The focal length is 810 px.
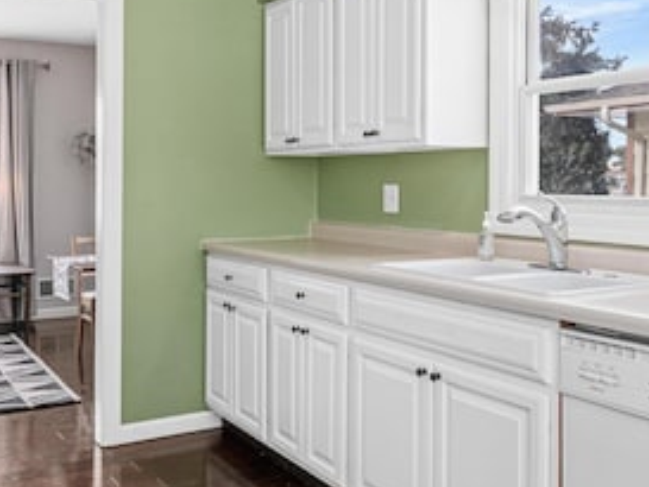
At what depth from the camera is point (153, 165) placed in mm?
3807

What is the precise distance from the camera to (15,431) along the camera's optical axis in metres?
3.95

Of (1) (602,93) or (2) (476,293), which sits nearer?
(2) (476,293)

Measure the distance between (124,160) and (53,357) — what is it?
8.05 ft

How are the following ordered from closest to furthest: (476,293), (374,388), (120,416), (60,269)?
(476,293)
(374,388)
(120,416)
(60,269)

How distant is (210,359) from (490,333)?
201 centimetres

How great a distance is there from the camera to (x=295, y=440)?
313 cm

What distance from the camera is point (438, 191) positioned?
3.39 metres

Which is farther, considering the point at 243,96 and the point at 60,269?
the point at 60,269

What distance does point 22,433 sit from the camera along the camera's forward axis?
391cm

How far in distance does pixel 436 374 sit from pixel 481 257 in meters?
0.74

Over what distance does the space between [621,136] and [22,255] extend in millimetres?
5747

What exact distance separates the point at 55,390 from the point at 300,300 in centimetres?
230

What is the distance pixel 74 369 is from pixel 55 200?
2560mm

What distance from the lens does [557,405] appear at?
200 centimetres

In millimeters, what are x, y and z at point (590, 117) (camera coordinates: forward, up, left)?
(2790, 440, -925)

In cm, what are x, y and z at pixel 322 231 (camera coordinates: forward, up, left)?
(417, 7, 1)

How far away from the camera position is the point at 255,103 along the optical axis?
13.4ft

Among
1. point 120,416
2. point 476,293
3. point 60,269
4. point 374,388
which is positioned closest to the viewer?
point 476,293

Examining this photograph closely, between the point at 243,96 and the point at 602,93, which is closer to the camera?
the point at 602,93

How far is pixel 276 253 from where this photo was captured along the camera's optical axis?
11.1 ft

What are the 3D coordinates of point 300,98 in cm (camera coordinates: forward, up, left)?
(371, 67, 11)

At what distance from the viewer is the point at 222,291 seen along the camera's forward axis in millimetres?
3751
